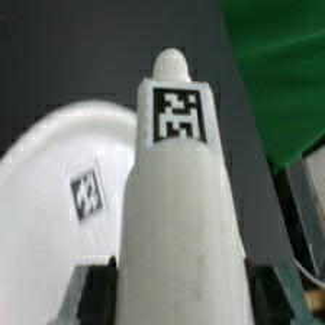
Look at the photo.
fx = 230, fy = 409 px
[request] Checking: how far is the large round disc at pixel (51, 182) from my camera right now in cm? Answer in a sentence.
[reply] Measured from the camera, the large round disc at pixel (51, 182) is 16.2 cm away.
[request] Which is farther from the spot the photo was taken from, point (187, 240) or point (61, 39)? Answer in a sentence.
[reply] Between point (61, 39) and point (187, 240), the one that lies farther from the camera is point (61, 39).
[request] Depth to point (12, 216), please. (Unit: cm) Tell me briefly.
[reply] The depth of point (12, 216) is 14.4 cm.
